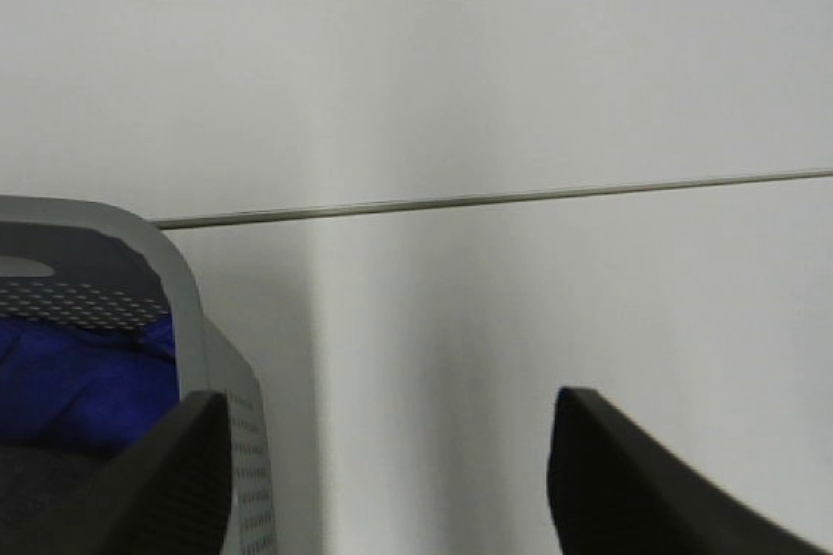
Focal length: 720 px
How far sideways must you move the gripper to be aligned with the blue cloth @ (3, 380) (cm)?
left: 18.2 cm
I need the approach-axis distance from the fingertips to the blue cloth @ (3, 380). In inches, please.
around 8.2 in
